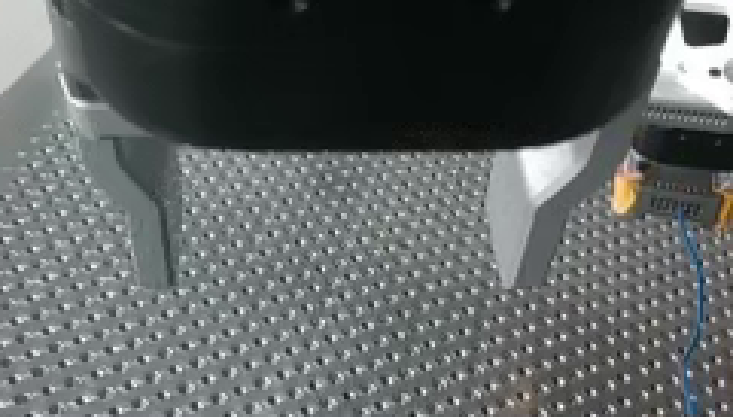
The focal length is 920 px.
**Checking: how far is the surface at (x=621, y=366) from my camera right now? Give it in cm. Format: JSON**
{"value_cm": 60.2}

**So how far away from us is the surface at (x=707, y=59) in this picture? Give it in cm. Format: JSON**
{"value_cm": 42.2}

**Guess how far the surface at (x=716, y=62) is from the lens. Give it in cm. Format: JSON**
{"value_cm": 42.0}

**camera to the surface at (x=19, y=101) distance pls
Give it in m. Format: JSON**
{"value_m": 0.697}

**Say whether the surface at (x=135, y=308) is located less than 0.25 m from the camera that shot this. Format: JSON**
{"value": false}

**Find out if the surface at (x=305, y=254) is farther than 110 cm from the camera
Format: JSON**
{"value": false}

